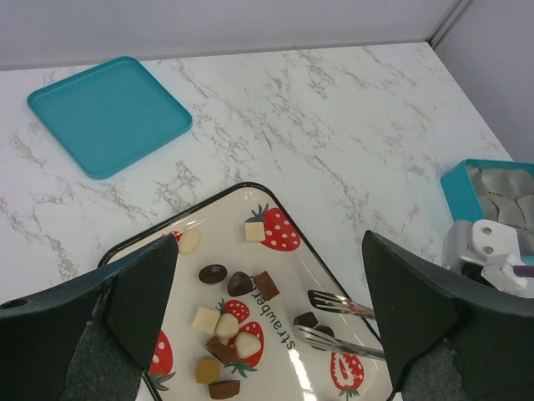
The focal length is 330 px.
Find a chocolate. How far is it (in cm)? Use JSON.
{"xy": [265, 286], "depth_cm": 43.3}
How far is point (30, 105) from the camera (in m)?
0.488
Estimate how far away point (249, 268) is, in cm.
45.5
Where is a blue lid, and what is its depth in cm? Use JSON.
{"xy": [110, 113], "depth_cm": 51.6}
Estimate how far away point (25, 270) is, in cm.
39.4
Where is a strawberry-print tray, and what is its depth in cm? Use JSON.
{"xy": [289, 371], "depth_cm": 40.9}
